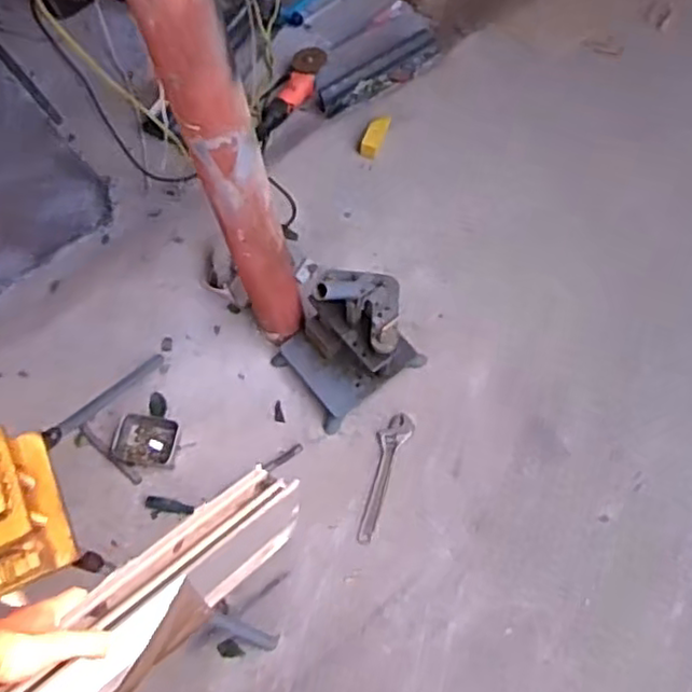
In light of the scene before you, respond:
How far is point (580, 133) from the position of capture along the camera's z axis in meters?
2.02

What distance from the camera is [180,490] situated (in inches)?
68.06

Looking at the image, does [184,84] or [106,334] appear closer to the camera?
[184,84]

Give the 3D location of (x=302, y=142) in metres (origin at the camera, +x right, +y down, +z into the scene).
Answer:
(-0.123, -0.575, 2.093)

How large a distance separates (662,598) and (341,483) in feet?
2.35

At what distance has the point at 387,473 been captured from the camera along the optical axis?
1672 millimetres

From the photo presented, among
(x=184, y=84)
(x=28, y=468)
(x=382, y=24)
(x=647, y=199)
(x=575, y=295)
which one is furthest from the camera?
(x=382, y=24)

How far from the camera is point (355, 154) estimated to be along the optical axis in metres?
2.03

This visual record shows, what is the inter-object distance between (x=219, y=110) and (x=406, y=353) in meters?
0.86

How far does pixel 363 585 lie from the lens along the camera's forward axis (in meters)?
1.59

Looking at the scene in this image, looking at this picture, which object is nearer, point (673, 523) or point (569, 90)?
point (673, 523)

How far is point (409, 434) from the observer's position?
1.70 meters

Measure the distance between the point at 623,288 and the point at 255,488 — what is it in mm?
1234

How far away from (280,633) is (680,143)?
5.385 ft

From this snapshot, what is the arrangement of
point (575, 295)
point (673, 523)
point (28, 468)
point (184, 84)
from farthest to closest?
point (575, 295)
point (673, 523)
point (28, 468)
point (184, 84)

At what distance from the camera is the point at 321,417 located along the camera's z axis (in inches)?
68.06

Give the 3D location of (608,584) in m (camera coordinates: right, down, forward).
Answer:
(0.553, 0.503, 1.558)

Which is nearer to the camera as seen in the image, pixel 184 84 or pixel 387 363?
pixel 184 84

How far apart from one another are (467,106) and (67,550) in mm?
1531

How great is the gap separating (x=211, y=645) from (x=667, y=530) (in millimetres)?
1004

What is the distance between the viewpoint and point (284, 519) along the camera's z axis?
0.92 meters

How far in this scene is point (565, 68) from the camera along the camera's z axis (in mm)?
2079

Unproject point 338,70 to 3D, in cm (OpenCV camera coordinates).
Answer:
(-2.0, -80.5, 216.2)
